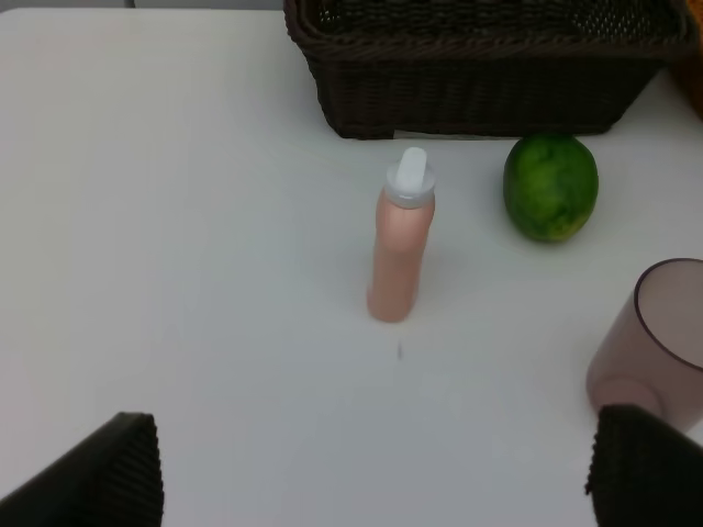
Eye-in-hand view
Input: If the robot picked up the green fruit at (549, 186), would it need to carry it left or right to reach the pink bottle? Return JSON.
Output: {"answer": "left"}
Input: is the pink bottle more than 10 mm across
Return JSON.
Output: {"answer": true}
